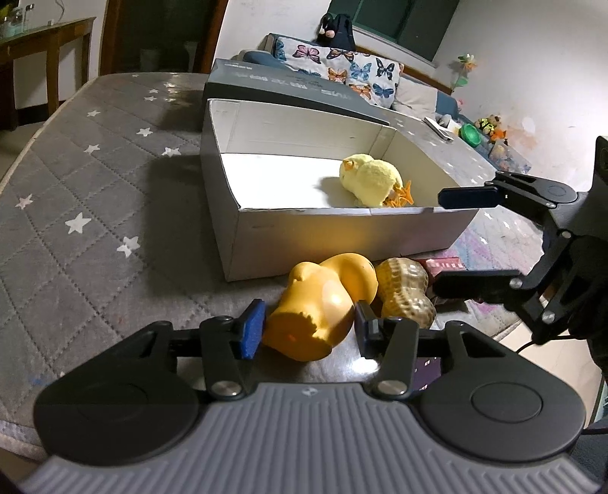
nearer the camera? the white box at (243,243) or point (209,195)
The white box at (243,243).
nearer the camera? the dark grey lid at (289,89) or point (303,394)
Point (303,394).
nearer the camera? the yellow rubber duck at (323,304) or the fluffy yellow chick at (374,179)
The yellow rubber duck.
